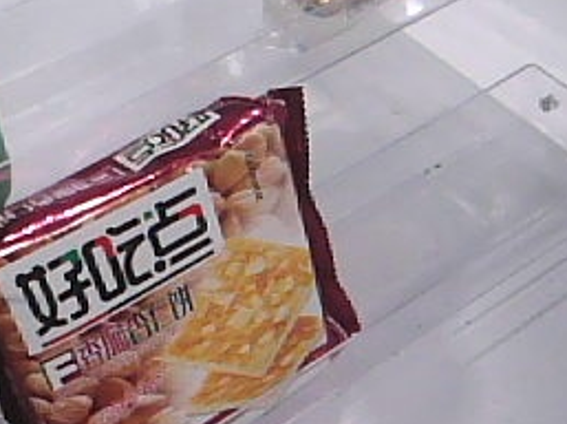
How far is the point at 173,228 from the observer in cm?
37.1

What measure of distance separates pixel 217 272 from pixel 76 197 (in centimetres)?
6.0

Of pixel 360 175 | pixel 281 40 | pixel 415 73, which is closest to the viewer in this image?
pixel 281 40

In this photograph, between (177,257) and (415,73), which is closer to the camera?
(177,257)

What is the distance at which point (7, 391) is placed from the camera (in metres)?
0.365

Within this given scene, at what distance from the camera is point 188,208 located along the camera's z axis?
37.2cm

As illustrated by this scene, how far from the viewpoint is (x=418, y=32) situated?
61.7 cm

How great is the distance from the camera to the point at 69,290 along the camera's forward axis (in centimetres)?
35.5

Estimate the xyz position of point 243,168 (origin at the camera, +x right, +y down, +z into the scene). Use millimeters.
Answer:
(-14, -15, 381)

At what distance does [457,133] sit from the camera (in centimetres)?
56.0

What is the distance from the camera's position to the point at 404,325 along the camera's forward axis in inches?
18.73

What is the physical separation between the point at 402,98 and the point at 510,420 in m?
0.202

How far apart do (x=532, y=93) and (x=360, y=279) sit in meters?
0.159

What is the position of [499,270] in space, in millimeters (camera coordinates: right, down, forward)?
(99, 27, 497)

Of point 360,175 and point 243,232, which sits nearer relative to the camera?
point 243,232

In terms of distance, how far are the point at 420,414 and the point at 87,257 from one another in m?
0.166

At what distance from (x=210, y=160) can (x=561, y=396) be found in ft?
0.612

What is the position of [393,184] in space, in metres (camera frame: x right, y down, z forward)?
(0.054, -0.013, 0.536)

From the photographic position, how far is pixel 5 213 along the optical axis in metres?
0.357

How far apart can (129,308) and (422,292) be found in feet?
0.545

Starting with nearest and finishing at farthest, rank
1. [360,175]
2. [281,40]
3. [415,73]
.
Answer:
[281,40]
[360,175]
[415,73]

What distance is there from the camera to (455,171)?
541 mm
